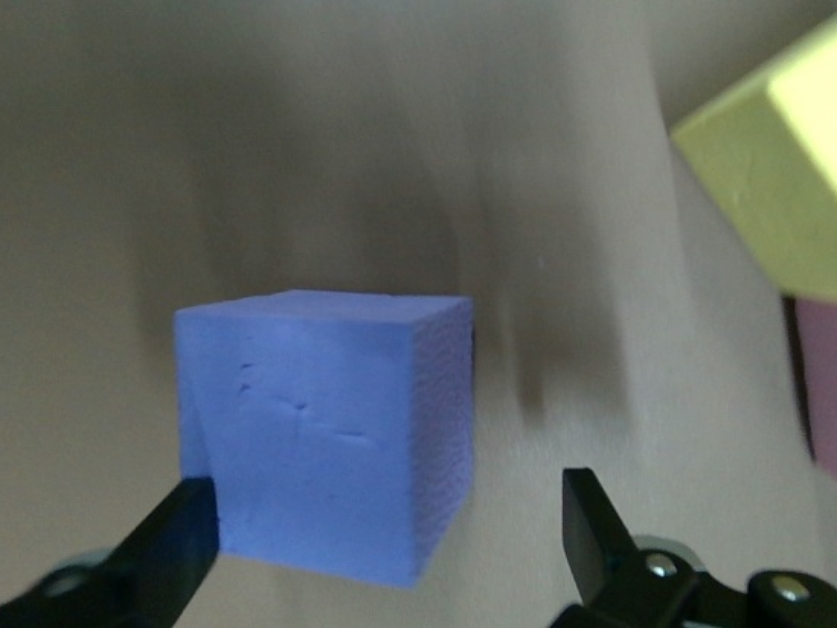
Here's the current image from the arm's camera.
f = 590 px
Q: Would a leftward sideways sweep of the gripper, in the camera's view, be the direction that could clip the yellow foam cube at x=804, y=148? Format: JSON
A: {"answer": "no"}
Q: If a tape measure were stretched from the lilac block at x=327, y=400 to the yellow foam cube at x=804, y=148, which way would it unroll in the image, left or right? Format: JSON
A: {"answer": "right"}
